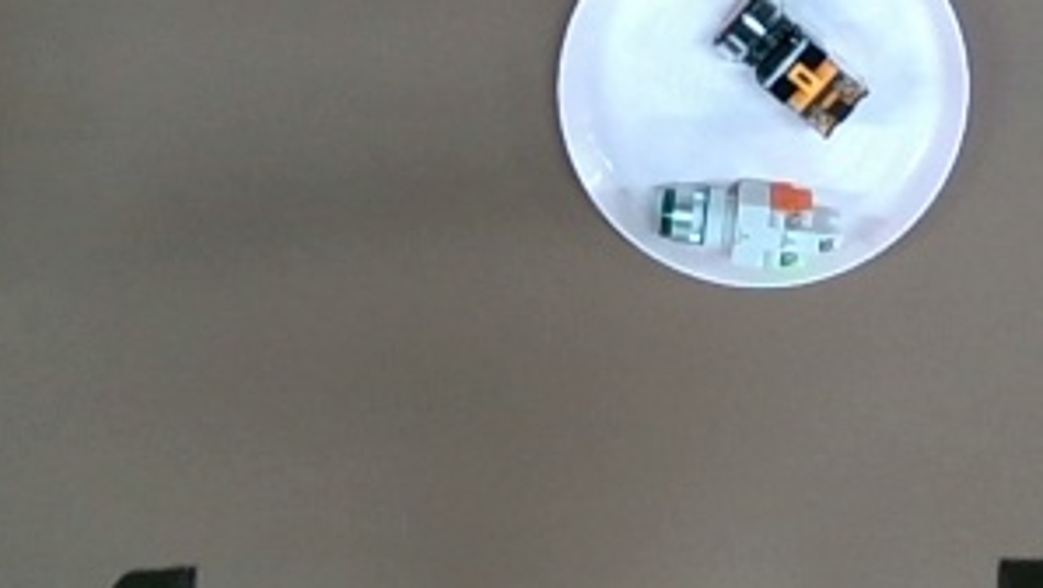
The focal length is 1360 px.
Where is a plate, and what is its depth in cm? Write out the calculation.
Position in the image: (659, 110)
Edge pixels: (558, 87), (967, 87)
Size in pixels = 967 − 558 = 409 px
Real size ≈ 18.5 cm
Depth = focal length × real size ÷ size in pixels = 1360 × 18.5 ÷ 409 = 61.5 cm
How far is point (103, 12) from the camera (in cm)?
63.0
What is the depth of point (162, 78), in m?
0.636
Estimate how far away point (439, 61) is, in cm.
63.0
